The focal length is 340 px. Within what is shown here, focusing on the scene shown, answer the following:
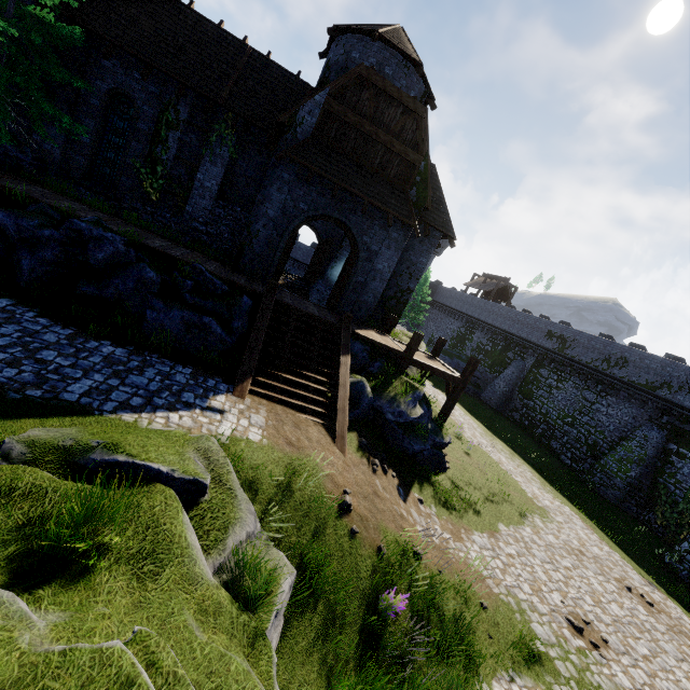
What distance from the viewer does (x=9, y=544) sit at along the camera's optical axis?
341 centimetres

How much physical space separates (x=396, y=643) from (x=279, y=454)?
4084mm

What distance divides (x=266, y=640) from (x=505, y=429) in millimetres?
28793

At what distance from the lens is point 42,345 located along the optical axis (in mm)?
7176

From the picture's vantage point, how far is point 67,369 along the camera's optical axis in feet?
22.4

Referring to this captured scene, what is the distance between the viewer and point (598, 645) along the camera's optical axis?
30.2 ft

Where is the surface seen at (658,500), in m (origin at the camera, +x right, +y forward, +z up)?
(19.96, 21.98, -9.93)

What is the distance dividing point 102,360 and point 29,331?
158cm

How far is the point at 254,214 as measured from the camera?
13641 mm

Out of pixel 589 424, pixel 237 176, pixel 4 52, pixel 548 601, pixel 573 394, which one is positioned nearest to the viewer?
pixel 548 601

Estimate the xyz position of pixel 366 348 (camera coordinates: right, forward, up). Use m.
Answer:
(0.87, 14.31, -0.16)

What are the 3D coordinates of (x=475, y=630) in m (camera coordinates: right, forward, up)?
(3.03, 7.99, -6.60)

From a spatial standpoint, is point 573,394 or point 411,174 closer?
point 411,174

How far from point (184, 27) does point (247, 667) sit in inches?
817

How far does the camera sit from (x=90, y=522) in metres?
3.77

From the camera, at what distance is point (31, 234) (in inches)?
353

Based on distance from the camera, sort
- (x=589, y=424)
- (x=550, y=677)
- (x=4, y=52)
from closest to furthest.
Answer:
(x=550, y=677), (x=4, y=52), (x=589, y=424)

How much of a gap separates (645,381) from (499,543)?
2116cm

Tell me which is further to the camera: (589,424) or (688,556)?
(589,424)

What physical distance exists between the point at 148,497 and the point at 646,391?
31.2 metres

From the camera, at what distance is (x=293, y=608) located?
229 inches

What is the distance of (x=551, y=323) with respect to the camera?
33.7 meters

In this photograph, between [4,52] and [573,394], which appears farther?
[573,394]
